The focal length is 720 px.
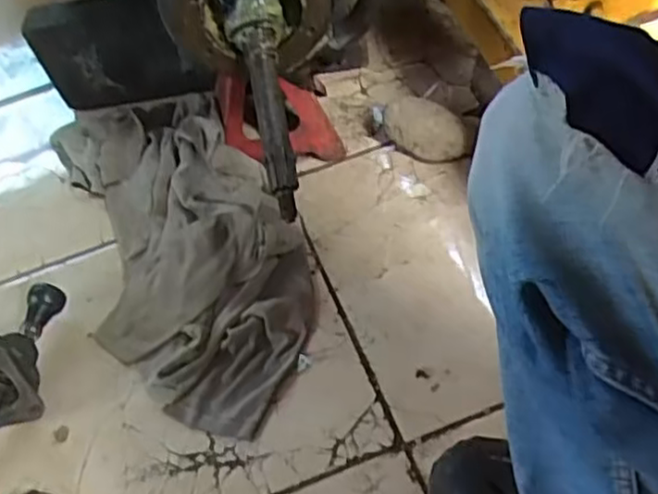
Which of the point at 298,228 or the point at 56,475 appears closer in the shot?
the point at 56,475

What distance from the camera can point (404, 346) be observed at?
75.9 centimetres

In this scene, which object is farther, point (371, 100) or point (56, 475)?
point (371, 100)

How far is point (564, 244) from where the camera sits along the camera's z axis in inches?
13.93

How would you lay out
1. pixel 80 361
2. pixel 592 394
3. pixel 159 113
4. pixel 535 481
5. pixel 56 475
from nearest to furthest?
pixel 592 394 < pixel 535 481 < pixel 56 475 < pixel 80 361 < pixel 159 113

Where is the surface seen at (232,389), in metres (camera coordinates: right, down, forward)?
(-0.099, 0.147, 0.747)

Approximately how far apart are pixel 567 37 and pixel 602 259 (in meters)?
0.106

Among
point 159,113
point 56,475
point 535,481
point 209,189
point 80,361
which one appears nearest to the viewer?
point 535,481

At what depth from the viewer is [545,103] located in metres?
0.336

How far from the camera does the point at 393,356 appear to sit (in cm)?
75.1

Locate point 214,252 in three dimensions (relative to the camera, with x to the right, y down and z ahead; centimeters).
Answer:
(-12.6, 0.6, 79.5)

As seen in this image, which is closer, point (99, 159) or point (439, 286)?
point (439, 286)

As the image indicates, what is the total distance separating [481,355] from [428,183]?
248mm

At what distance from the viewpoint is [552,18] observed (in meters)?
0.343

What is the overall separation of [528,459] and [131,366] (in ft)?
1.451

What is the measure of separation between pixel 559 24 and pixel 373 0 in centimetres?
73.9

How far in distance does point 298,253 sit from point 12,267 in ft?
1.149

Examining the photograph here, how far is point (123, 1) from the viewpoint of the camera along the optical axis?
94.6cm

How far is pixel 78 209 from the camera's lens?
0.920 metres

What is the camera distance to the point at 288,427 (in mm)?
709

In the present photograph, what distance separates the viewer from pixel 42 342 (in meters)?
0.788

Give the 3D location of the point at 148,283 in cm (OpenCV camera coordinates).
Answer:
(-20.1, 4.0, 80.7)

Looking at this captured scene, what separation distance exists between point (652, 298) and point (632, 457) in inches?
3.28
